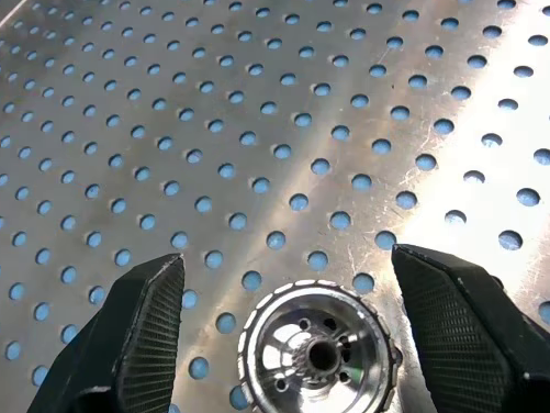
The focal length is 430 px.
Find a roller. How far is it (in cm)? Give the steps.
Pixel: (318, 360)
Opposite edges: (256, 411), (380, 318)
Size in pixels = √((380 - 256)² + (411 - 318)²) = 155 px
Physical size ≈ 3.9 cm
Distance from the camera = focal length × physical size / size in pixels = 430 × 3.9 / 155 = 10.8 cm
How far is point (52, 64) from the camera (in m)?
0.210
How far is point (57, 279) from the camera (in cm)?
15.5
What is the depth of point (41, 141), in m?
0.187
